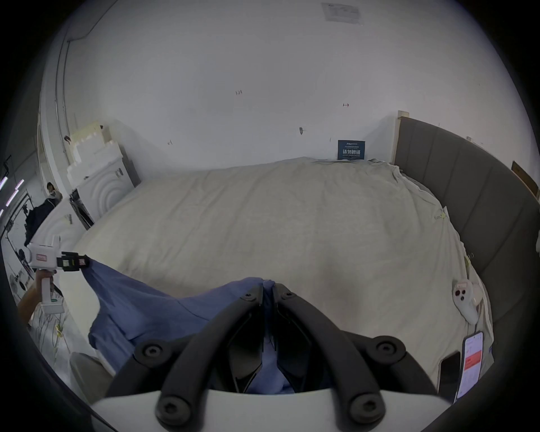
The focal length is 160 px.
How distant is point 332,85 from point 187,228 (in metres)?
1.00

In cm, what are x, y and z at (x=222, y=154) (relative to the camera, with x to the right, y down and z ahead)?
(-33.6, -43.0, 102.3)

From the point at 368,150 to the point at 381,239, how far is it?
74.1 centimetres

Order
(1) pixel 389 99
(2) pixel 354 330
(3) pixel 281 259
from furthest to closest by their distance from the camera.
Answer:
1. (1) pixel 389 99
2. (3) pixel 281 259
3. (2) pixel 354 330

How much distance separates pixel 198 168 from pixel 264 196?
0.79 metres

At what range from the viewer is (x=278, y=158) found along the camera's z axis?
38.81 inches

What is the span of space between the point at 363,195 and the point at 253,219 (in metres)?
0.41

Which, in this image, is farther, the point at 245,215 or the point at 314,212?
the point at 245,215

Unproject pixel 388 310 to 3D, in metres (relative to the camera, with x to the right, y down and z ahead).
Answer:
(0.238, 0.190, 0.229)

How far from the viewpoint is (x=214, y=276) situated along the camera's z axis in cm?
36.8

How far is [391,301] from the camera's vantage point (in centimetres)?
23.9

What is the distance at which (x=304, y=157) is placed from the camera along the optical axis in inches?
37.01

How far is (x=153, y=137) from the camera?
98.5 cm

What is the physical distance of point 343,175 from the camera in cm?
68.0

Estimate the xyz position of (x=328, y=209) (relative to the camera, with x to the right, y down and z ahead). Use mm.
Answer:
(187, -24, 499)

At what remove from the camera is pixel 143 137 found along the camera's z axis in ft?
3.23

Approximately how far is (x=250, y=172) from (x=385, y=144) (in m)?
0.87

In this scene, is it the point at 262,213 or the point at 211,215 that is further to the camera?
the point at 211,215

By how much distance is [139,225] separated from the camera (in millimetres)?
596

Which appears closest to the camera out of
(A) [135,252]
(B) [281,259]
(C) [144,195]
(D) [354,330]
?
(D) [354,330]

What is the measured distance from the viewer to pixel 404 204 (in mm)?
440

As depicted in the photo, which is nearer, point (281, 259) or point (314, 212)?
point (281, 259)

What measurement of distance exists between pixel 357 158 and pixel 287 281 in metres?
0.91
